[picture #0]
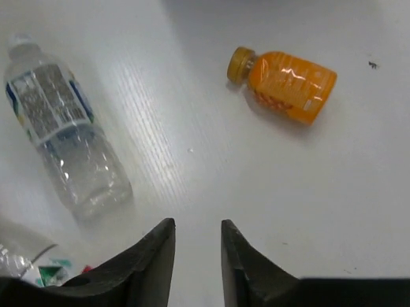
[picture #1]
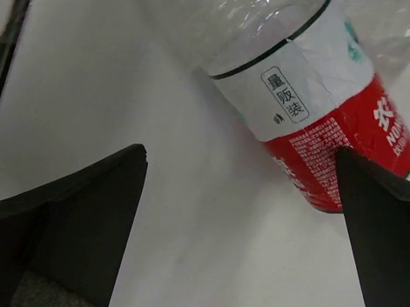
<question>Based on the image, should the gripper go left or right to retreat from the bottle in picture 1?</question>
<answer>left</answer>
